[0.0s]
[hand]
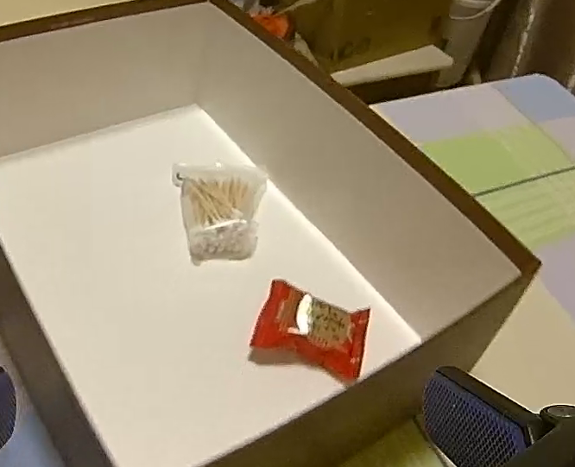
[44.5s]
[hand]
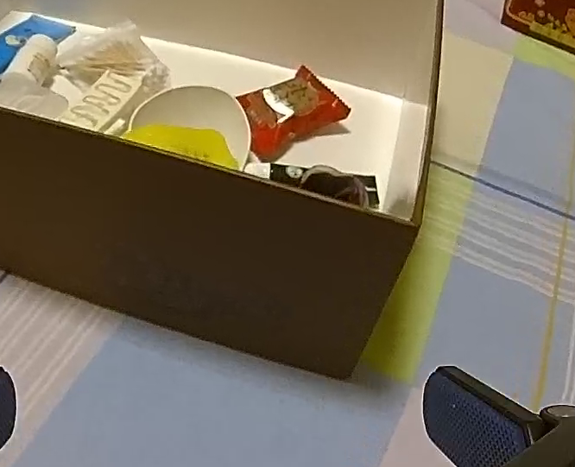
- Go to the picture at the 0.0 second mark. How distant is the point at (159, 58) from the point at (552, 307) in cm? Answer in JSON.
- {"value_cm": 36.2}
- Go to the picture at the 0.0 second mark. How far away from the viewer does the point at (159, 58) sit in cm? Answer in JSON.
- {"value_cm": 49.6}
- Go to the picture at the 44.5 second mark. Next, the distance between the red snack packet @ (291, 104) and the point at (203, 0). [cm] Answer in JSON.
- {"value_cm": 11.0}
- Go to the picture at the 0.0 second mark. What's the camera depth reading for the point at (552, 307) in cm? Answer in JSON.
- {"value_cm": 45.2}
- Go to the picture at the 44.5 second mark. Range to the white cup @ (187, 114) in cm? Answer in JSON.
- {"value_cm": 37.4}
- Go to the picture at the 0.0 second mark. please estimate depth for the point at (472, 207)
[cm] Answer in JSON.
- {"value_cm": 34.6}
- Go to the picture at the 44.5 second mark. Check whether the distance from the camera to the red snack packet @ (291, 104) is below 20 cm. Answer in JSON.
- {"value": false}
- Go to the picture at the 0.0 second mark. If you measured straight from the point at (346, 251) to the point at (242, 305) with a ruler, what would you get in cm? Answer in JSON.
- {"value_cm": 8.8}
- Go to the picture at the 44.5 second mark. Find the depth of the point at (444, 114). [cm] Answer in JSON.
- {"value_cm": 44.7}
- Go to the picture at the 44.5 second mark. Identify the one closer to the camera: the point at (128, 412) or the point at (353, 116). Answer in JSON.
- {"value": "point at (128, 412)"}
